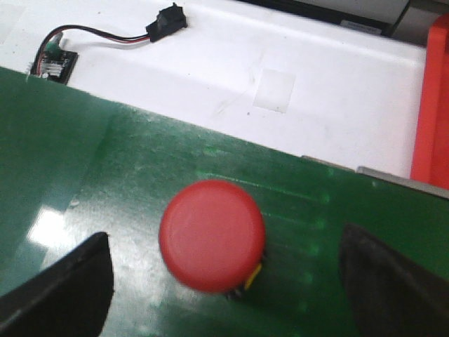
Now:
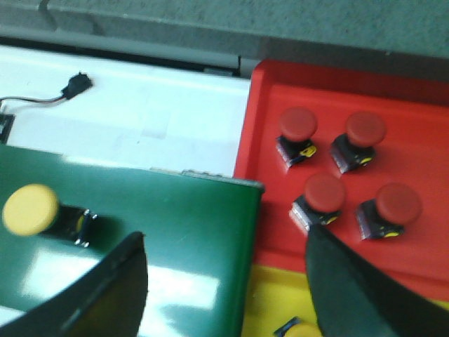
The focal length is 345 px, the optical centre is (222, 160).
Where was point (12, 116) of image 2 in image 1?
[75, 54]
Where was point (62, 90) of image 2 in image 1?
[146, 27]
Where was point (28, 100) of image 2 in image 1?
[99, 33]
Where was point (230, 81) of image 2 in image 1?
[382, 43]
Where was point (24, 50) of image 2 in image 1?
out of view
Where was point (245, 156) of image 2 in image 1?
[428, 155]
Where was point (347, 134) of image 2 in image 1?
out of view
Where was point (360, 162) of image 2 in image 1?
out of view
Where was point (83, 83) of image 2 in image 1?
[178, 20]
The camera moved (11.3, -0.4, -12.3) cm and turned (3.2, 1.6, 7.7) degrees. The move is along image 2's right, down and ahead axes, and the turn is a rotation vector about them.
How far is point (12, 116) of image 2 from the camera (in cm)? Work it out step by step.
Match in image 1: (75, 54)
Lens distortion: small
Without the rotation = (75, 54) rotated by (-3.2, -1.6, -7.7) degrees = (54, 95)
Shift in x = 54 - 12 = 42 px
Pixels from centre = 54 - 222 = -168 px
Depth = (focal length · move right - pixels from centre · move ahead) / shift = (345 · 11.3 - (-168) · (-12.3)) / 42 = (3898.5 - 2066.4) / 42 = 1832.1 / 42 = 43.6 cm
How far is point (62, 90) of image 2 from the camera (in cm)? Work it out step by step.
Match in image 1: (146, 27)
Lens distortion: small
Without the rotation = (146, 27) rotated by (-3.2, -1.6, -7.7) degrees = (122, 60)
Shift in x = 122 - 62 = 60 px
Pixels from centre = 122 - 222 = -100 px
Depth = (focal length · move right - pixels from centre · move ahead) / shift = (345 · 11.3 - (-100) · (-12.3)) / 60 = (3898.5 - 1230) / 60 = 2668.5 / 60 = 44.5 cm
